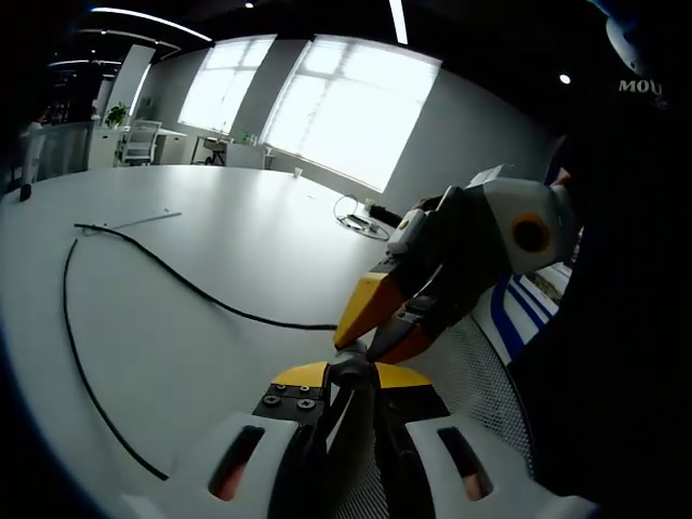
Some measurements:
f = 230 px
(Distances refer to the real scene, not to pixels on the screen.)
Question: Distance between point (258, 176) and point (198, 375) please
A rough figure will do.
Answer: 1.4 metres.

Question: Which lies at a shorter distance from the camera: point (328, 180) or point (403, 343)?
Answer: Point (403, 343).

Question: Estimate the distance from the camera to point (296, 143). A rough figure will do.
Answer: 2.5 metres.

